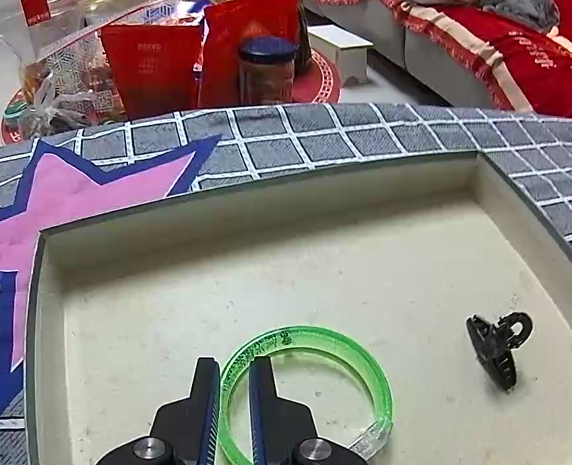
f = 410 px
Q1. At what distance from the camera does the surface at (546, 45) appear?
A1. 1006 mm

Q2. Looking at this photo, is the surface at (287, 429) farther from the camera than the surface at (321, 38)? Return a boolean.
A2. false

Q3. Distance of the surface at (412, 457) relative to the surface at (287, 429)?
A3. 101 mm

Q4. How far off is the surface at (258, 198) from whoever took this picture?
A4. 225 mm

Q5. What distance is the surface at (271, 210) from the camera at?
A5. 230 mm

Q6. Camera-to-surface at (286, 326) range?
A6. 196 mm

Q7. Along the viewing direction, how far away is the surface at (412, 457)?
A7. 152 mm

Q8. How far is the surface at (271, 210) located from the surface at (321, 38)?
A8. 1555 mm

